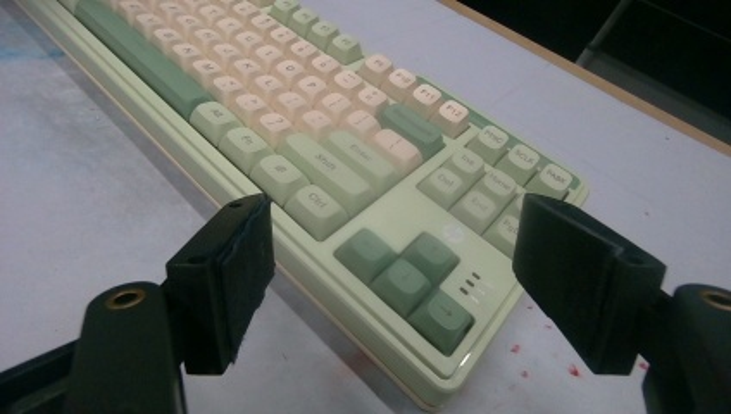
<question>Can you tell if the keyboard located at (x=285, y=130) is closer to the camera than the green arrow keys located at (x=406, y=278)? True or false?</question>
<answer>False.</answer>
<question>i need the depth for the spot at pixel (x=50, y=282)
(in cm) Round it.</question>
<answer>Roughly 14 centimeters from the viewpoint.</answer>
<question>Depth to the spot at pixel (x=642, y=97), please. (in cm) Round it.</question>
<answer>140 centimeters from the camera.</answer>
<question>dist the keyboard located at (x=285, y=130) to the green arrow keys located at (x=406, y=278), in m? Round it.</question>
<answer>Approximately 0.09 meters.</answer>
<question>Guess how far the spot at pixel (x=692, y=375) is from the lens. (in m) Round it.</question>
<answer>The camera is 0.05 meters from the spot at pixel (x=692, y=375).</answer>
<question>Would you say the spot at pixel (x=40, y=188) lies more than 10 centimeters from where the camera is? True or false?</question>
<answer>True.</answer>
